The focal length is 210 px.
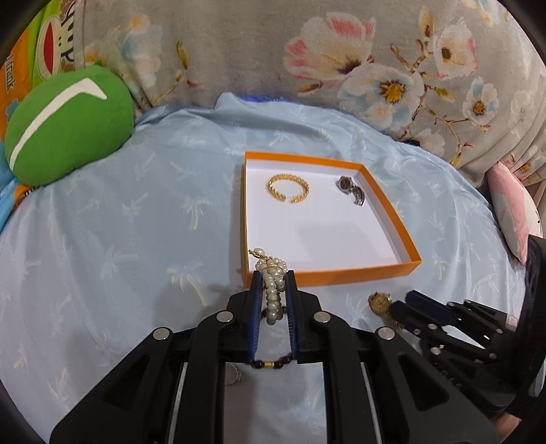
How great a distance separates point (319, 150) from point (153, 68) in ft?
1.37

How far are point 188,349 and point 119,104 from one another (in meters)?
0.50

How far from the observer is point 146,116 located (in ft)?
1.32

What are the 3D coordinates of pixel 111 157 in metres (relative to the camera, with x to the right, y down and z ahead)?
(-0.295, -0.117, 0.287)

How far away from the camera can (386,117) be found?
0.43 metres

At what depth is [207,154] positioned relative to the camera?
33.4 centimetres

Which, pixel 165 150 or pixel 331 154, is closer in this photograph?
pixel 165 150

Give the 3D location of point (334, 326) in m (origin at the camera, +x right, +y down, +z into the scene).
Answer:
(0.024, 0.041, 0.073)

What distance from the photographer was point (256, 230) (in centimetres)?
24.1

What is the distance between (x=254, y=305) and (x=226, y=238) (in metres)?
0.15

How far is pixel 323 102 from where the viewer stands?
0.42 meters

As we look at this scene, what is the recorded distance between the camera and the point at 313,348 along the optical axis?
0.07 m

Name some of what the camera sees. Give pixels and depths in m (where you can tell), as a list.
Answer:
- orange box [327,273]: 0.182 m
- white pearl bracelet [273,283]
- floral blanket [307,51]: 0.316 m

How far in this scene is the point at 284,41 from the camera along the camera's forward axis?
0.30 m

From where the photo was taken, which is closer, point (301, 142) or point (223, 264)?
point (223, 264)

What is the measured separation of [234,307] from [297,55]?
450 millimetres

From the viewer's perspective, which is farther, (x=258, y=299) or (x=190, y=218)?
(x=190, y=218)

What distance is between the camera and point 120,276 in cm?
16.7
